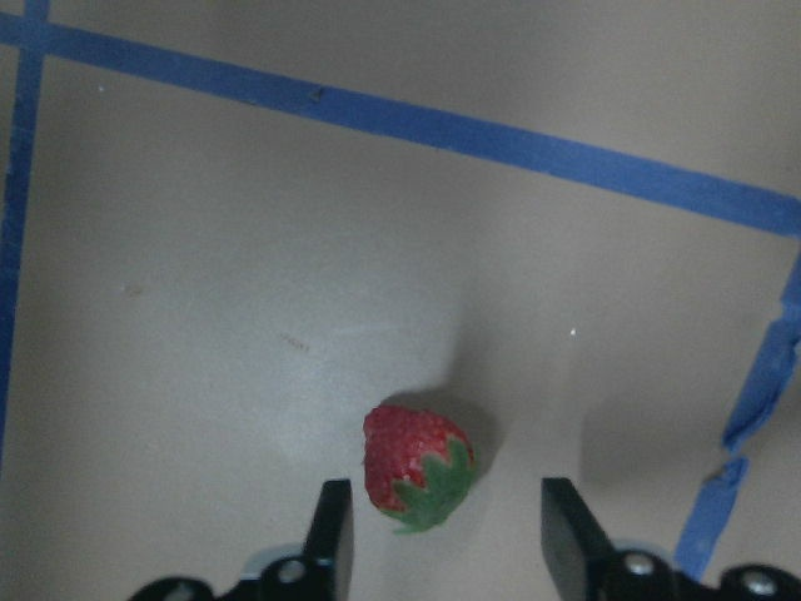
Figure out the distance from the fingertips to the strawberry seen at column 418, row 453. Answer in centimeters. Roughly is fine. roughly 2 centimeters
